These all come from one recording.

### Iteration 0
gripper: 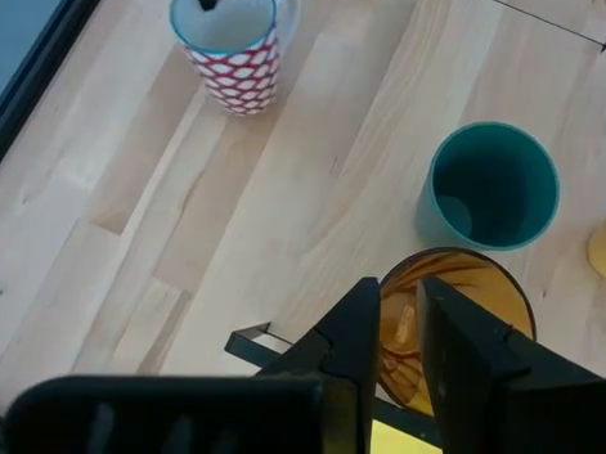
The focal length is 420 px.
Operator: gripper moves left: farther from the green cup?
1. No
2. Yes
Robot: 2
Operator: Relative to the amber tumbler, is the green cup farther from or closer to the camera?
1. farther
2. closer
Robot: 1

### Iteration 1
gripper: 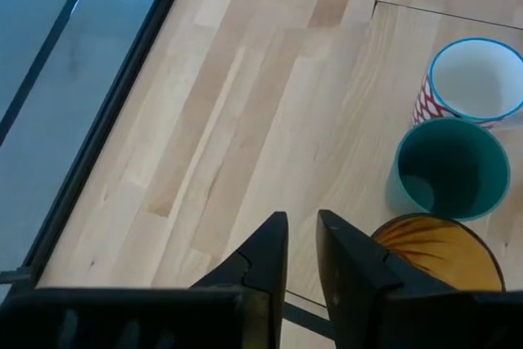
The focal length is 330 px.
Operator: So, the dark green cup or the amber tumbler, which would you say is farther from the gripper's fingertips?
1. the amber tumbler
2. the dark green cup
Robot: 2
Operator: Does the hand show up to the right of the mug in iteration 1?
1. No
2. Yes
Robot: 1
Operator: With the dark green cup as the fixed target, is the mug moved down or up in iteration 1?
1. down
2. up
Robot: 1
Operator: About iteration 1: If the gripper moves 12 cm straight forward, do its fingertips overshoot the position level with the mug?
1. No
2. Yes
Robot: 1
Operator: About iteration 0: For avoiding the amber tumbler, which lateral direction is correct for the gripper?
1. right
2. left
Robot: 2
